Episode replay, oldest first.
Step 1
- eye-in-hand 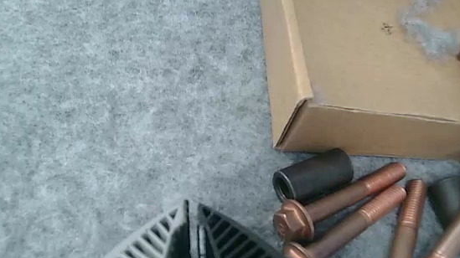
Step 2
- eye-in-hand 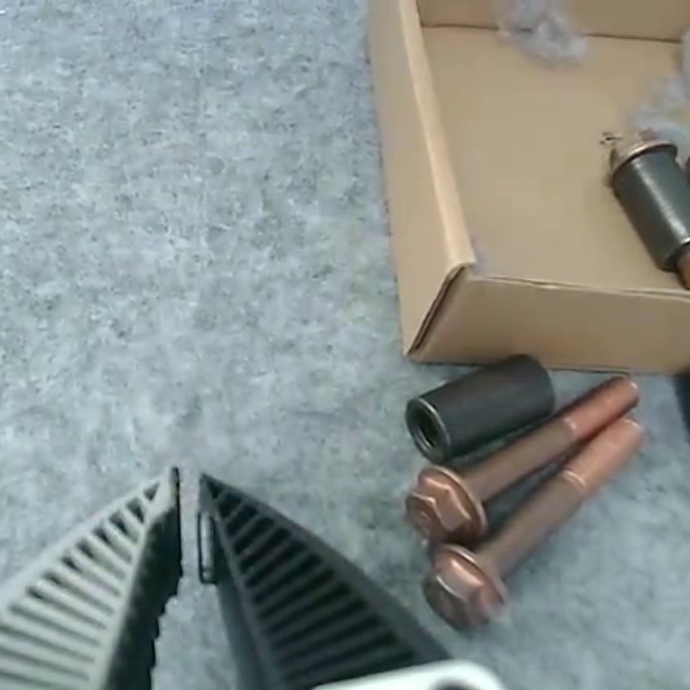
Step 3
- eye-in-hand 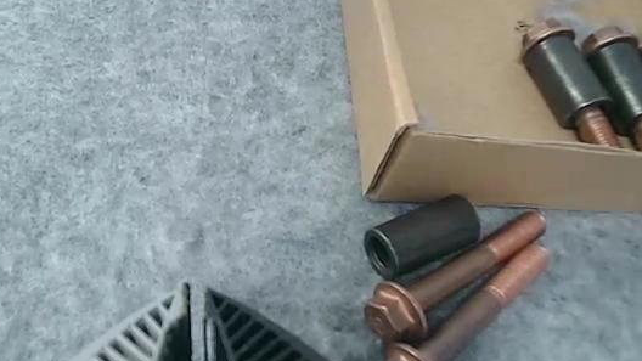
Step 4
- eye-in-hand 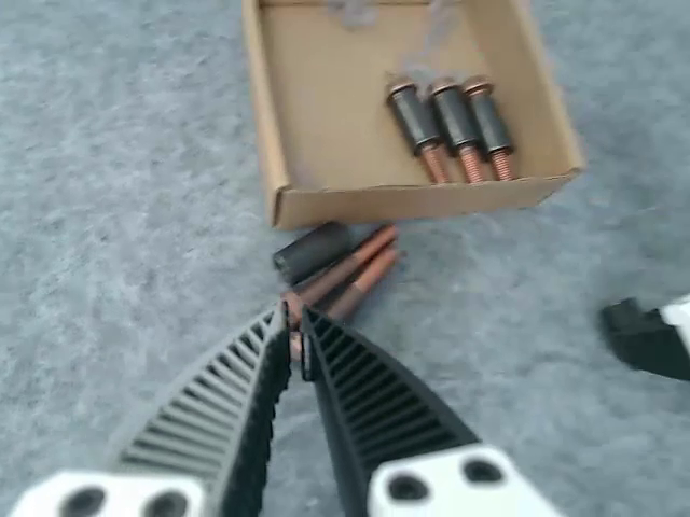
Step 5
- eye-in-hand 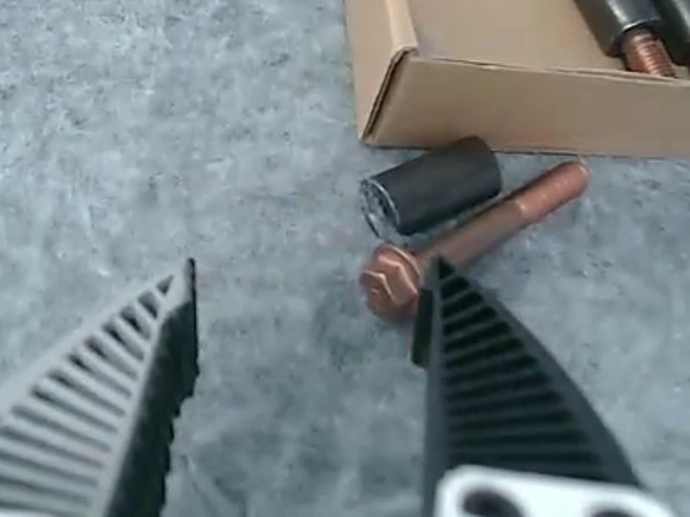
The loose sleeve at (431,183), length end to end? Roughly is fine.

0.03 meters.

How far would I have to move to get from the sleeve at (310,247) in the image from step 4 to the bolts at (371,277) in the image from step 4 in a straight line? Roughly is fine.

0.03 meters.

